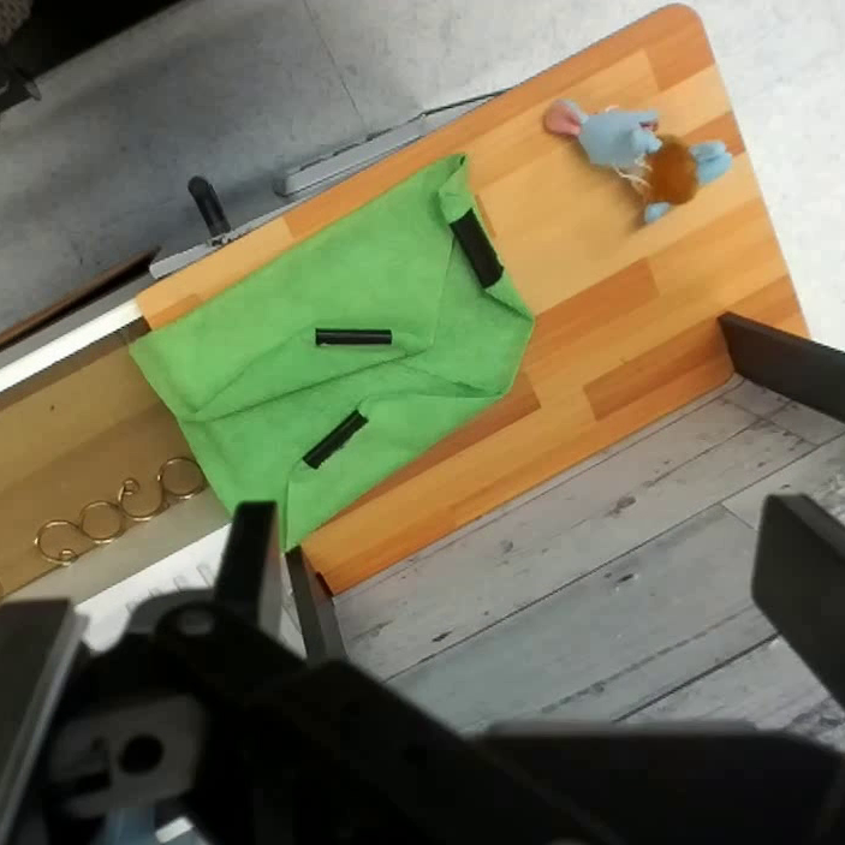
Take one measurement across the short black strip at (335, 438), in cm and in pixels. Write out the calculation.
Real size: about 4.7 cm
Endpoints: (307, 464), (361, 416)
Size in the image = sqrt((361 - 307)^2 + (464 - 416)^2) = 72 px
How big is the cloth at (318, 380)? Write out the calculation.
Real size: about 22.0 cm
Endpoints: (195, 455), (480, 284)
Size in the image = sqrt((480 - 195)^2 + (455 - 284)^2) = 332 px
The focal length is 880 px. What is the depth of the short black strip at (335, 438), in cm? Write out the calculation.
Distance = focal length * real size / size in the image = 880 * 4.7 / 72 = 57.4 cm
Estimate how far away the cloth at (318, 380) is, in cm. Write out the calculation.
Distance = focal length * real size / size in the image = 880 * 22.0 / 332 = 58.3 cm
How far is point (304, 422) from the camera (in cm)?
57.1
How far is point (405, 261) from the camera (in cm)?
54.7
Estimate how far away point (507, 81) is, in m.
1.087
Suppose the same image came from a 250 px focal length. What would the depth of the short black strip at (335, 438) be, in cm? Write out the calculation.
Distance = focal length * real size / size in the image = 250 * 4.7 / 72 = 16.3 cm
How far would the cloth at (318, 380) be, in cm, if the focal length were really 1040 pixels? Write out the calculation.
Distance = focal length * real size / size in the image = 1040 * 22.0 / 332 = 68.9 cm
